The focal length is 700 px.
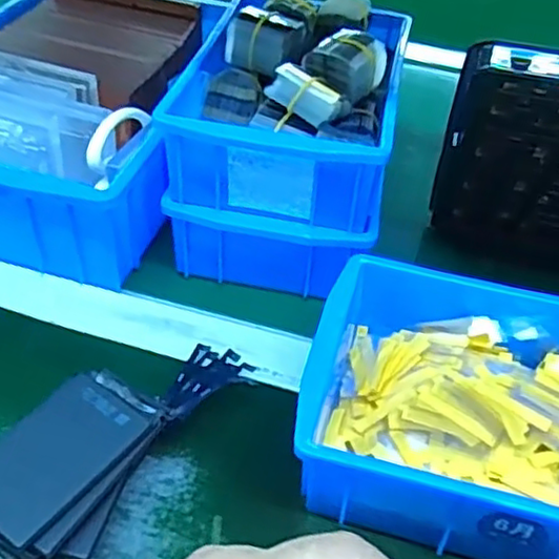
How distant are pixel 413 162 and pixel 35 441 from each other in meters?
0.33

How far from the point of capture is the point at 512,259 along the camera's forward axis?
518 millimetres

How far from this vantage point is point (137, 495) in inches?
13.73

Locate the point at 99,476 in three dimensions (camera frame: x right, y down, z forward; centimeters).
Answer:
(-8.0, 8.7, 31.2)

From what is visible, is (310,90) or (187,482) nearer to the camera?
(187,482)

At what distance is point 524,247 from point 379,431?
224 millimetres

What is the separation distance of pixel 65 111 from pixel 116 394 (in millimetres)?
224

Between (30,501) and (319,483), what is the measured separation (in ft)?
0.41

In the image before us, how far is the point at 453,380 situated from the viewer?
0.37 meters

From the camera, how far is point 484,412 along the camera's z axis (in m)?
0.35

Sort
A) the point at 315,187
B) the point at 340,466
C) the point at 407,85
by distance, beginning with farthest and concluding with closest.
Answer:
the point at 407,85, the point at 315,187, the point at 340,466

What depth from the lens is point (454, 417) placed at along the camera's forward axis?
1.157 feet

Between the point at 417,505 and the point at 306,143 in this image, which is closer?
the point at 417,505

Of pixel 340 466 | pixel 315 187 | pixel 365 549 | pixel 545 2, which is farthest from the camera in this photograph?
pixel 545 2

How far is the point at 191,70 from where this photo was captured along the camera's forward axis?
0.43 metres

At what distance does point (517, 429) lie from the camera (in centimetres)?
34.8

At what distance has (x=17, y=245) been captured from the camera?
44.4cm

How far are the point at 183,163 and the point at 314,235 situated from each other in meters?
0.09

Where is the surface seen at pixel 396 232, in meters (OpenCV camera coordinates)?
(0.090, -0.036, 0.538)

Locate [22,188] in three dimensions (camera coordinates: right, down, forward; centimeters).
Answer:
(-15.0, -5.3, 40.6)

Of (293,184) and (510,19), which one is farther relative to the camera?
(510,19)

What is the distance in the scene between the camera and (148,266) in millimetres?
475

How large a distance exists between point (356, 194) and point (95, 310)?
0.573ft
